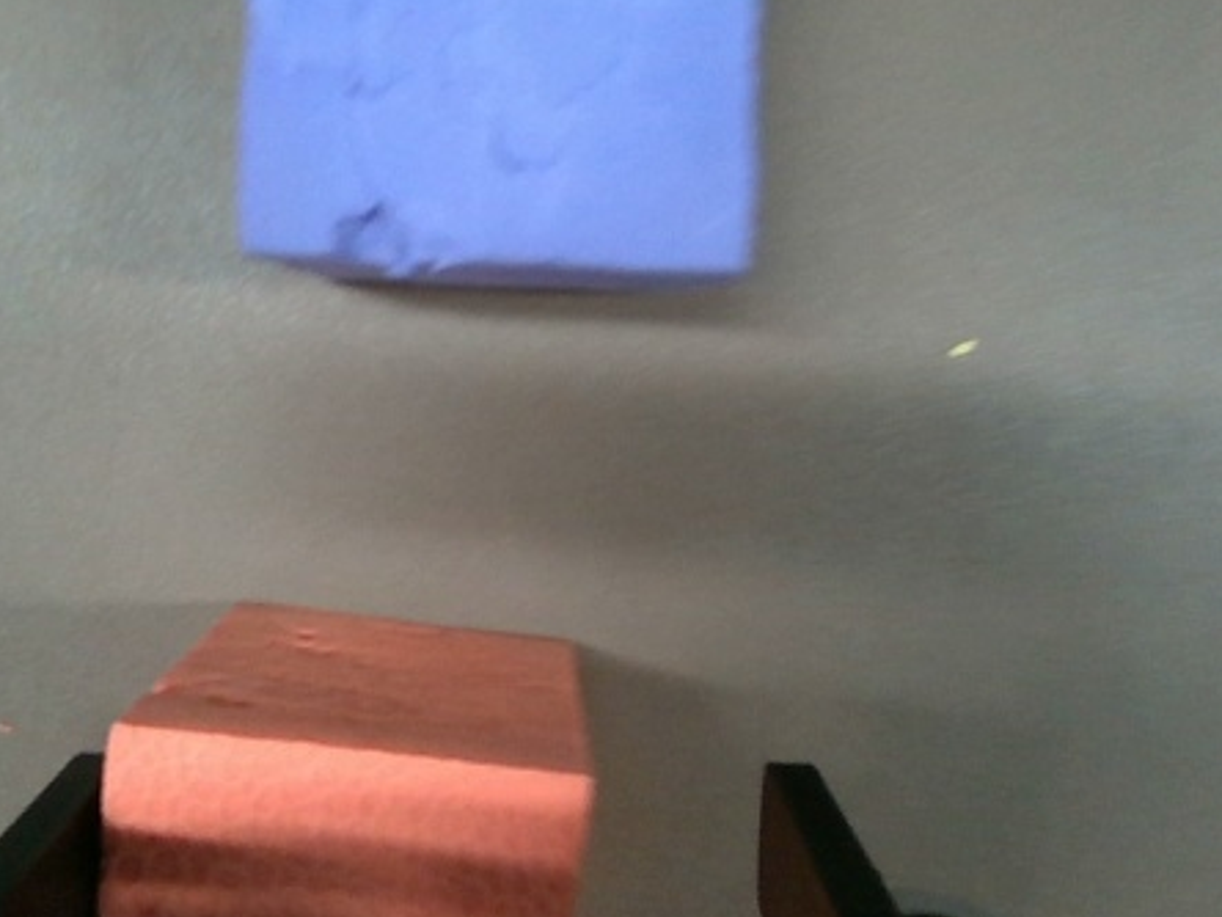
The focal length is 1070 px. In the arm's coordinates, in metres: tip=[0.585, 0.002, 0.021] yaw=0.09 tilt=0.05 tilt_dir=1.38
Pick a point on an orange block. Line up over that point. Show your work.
Orange block: pixel (350, 852)
Spot straight below the gripper: (448, 822)
Offset right in the image ≈ -0.010 m
Offset up in the image ≈ 0.011 m (measured in the arm's xy plane; from this camera angle, the point appears below the landing spot)
Image right, in the arm's axes = (cos(yaw), sin(yaw)) = (cos(0.09), sin(0.09)) = (0.996, 0.090)
Image up, in the arm's axes = (-sin(yaw), cos(yaw)) = (-0.090, 0.996)
Move = offset right × image right + offset up × image up = -0.010 × (0.996, 0.090) + 0.011 × (-0.090, 0.996) = (-0.011, 0.010) m
Target = tip + move = (0.585, 0.002) + (-0.011, 0.010) = (0.574, 0.012) m
Distance to move = √((-0.011)² + 0.010²) = 0.015 m
Already lined up (within 0.02 m)? 0.015 < 0.02, so yes
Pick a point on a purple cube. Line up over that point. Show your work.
Purple cube: pixel (502, 9)
Spot straight below the gripper: (448, 822)
Offset right in the image ≈ 0.010 m
Offset up in the image ≈ 0.112 m
Image right, in the arm's axes = (cos(yaw), sin(yaw)) = (cos(0.09), sin(0.09)) = (0.996, 0.090)
Image up, in the arm's axes = (-sin(yaw), cos(yaw)) = (-0.090, 0.996)
Move = offset right × image right + offset up × image up = 0.010 × (0.996, 0.090) + 0.112 × (-0.090, 0.996) = (0.000, 0.112) m
Target = tip + move = (0.585, 0.002) + (0.000, 0.112) = (0.585, 0.114) m
Distance to move = √(0.000² + 0.112²) = 0.112 m
Already lined up (within 0.02 m)? 0.112 ≥ 0.02, so no
